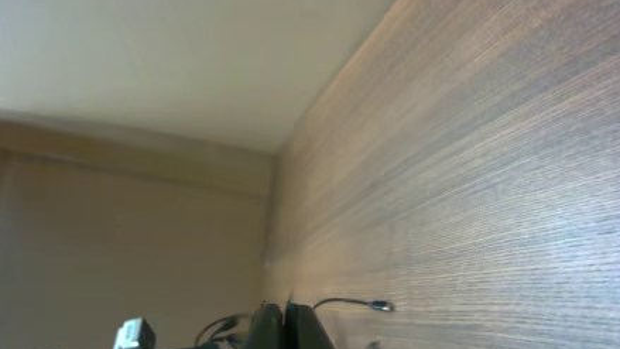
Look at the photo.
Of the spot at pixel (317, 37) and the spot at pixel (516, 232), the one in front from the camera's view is the spot at pixel (516, 232).
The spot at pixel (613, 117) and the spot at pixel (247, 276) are 34.8 inches apart.
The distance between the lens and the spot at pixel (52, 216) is 38.6 inches.
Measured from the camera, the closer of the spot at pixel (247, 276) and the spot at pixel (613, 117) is the spot at pixel (613, 117).
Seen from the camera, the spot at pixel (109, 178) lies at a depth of 40.3 inches.
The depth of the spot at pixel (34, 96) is 36.2 inches.
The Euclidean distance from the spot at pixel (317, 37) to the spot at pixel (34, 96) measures 25.0 inches.
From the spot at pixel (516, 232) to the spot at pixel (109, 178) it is 36.4 inches.
